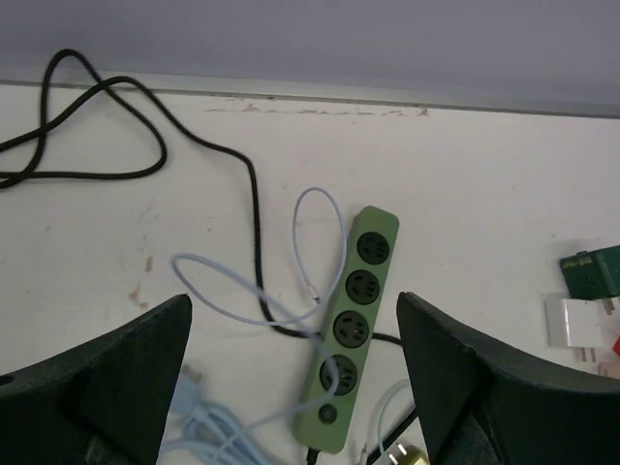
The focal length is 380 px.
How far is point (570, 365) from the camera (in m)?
0.454
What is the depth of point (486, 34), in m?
0.442
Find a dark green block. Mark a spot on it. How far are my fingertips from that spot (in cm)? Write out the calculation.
Where the fingertips would meet: pixel (295, 298), depth ≈ 14.8 cm
Dark green block: pixel (593, 272), depth ≈ 44.4 cm
Ahead = object depth − fingertip depth = 44.4 − 14.8 = 29.6 cm
Right of the fingertips ≈ 33.8 cm
Down from the fingertips ≈ 2.0 cm
Straight-line distance = √(ahead² + right² + down²) = √(29.6² + 33.8² + 2.0²) = 45.0 cm
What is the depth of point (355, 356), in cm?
36.4
